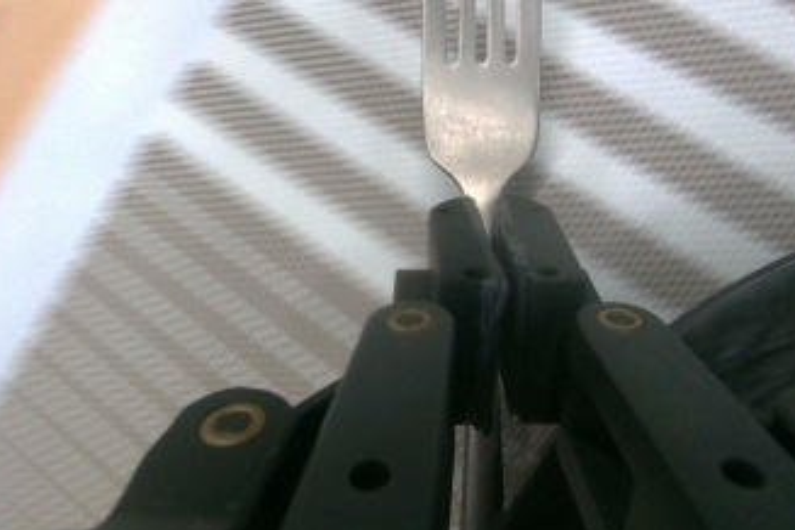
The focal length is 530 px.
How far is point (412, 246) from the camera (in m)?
0.13
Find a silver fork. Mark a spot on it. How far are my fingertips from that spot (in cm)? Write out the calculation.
Where the fingertips would meet: at (473, 269), depth ≈ 10.8 cm
Silver fork: at (480, 93), depth ≈ 11.2 cm
Ahead = object depth - fingertip depth = 11.2 - 10.8 = 0.4 cm
Right of the fingertips ≈ 0.2 cm
Down from the fingertips ≈ -3.7 cm
Distance = sqrt(ahead^2 + right^2 + down^2) = sqrt(0.4^2 + 0.2^2 + (-3.7)^2) = 3.7 cm
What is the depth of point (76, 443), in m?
0.14
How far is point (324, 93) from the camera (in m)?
0.13
